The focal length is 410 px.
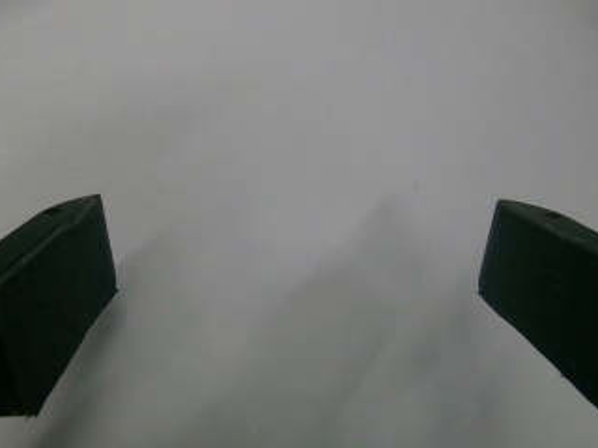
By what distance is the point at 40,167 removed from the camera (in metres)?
0.112

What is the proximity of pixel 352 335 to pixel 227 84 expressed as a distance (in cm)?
9.3

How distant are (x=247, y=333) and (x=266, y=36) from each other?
0.368 ft

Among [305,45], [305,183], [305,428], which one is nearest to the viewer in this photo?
[305,428]

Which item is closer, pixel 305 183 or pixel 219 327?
pixel 219 327

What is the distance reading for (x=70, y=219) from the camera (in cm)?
7.1

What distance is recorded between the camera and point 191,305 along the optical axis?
0.105m

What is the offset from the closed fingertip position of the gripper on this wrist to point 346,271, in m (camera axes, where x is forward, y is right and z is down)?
(0.007, 0.012, 0.012)

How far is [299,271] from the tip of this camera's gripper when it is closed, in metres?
0.012

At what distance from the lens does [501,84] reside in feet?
0.564

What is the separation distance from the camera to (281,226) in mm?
121

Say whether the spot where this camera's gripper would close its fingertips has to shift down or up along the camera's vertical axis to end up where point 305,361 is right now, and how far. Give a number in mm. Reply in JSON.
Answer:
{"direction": "down", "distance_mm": 34}

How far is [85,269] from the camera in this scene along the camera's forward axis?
2.94 inches

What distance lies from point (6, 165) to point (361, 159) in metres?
0.109

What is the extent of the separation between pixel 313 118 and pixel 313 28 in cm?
4.6

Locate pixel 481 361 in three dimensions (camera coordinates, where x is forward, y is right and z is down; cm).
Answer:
(11.6, 5.0, 3.8)

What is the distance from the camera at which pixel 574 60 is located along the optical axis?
0.190m

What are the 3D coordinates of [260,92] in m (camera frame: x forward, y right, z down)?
(0.142, -0.014, -0.046)

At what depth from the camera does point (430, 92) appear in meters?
0.161

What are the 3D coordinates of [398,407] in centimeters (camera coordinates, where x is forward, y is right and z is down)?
(10.6, 2.5, 4.7)

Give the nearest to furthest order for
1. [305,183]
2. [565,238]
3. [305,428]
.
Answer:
[565,238] < [305,428] < [305,183]

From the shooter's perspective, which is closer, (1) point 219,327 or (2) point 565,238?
(2) point 565,238

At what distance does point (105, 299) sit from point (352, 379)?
6.5 centimetres

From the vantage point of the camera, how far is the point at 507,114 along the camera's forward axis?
6.48 inches

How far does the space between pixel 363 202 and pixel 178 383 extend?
0.249 feet

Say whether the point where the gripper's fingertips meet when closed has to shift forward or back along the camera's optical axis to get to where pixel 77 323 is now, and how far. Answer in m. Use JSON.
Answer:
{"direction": "back", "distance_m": 0.039}
